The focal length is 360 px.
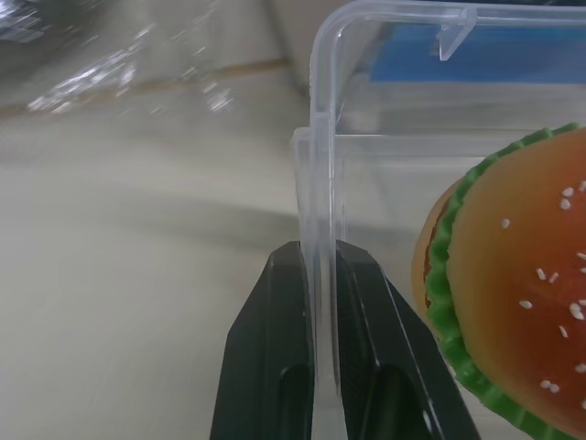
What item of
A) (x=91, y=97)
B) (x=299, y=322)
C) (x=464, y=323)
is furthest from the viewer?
(x=91, y=97)

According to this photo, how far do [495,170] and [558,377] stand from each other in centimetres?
4.8

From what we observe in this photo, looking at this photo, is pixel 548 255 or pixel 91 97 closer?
pixel 548 255

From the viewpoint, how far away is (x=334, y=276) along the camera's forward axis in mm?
85

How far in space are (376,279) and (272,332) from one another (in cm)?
2.6

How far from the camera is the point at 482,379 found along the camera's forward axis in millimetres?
90

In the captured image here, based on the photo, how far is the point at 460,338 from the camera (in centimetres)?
9.1

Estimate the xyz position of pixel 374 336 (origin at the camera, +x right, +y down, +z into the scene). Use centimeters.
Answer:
(1.4, 2.0, 6.3)

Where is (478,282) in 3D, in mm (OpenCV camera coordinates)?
(43, 14, 83)

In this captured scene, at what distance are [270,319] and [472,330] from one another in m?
0.052

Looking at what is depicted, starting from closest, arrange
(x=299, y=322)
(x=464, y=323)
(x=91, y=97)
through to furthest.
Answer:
(x=299, y=322), (x=464, y=323), (x=91, y=97)

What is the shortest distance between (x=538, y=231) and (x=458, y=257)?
2.2cm

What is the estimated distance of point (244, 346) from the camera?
0.064 metres

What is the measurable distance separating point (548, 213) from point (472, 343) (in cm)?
3.5

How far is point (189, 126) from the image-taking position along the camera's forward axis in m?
0.206

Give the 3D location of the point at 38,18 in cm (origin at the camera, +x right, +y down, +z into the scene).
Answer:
(-11.7, -9.3, 16.4)

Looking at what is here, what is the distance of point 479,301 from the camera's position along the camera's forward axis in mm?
83

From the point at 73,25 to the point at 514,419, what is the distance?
0.228m

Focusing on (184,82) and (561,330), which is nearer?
(561,330)

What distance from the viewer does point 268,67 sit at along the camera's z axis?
0.735 feet

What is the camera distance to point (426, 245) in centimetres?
11.7

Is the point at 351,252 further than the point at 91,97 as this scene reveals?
No

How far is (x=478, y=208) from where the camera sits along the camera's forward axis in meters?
0.088
